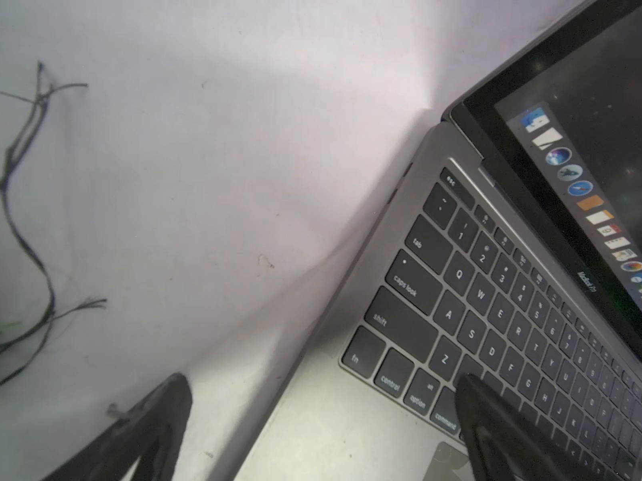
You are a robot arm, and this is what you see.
viewer distance to the surface at (477, 19) = 6 inches
distance between the surface at (504, 264) and the surface at (309, 344) = 5 inches
real distance the surface at (631, 248) to the surface at (477, 19) = 6 inches
camera-to-surface at (239, 74) distance = 4 inches
point-to-point distance the surface at (239, 74)–the surface at (347, 100) = 2 inches
